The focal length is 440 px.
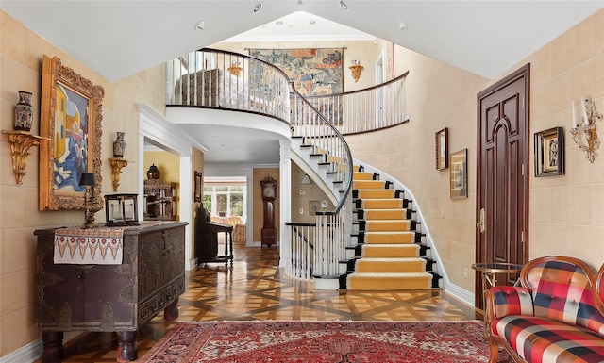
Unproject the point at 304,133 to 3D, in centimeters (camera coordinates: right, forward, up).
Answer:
(5, 918, 101)

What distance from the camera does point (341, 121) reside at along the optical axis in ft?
36.5

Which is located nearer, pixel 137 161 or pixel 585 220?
pixel 585 220

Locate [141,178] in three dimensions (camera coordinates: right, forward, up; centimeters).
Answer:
(-203, 550, 4)

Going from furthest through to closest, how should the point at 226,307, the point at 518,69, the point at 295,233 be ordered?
the point at 295,233 → the point at 226,307 → the point at 518,69

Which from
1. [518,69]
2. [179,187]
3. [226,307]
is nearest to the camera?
[518,69]

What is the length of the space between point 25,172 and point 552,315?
3881 mm

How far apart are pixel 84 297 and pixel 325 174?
5.64m

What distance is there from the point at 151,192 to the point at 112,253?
5.61 m

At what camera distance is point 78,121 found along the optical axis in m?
3.85

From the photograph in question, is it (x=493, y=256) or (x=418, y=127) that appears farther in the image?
(x=418, y=127)

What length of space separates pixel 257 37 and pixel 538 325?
1078cm

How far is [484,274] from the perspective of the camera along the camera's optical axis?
401 centimetres

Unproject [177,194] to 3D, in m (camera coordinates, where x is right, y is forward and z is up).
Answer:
(-2.53, 8.89, -0.27)

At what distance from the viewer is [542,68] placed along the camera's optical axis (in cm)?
386

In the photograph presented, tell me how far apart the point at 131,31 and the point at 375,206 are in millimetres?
5381

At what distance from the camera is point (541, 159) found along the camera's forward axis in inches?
150

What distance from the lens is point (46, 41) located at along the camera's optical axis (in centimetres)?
347

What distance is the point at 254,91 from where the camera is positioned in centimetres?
748

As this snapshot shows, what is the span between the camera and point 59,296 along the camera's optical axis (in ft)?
10.8

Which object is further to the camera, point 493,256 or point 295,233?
point 295,233

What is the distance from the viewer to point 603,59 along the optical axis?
3.06 metres

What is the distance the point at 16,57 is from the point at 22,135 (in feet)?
1.89
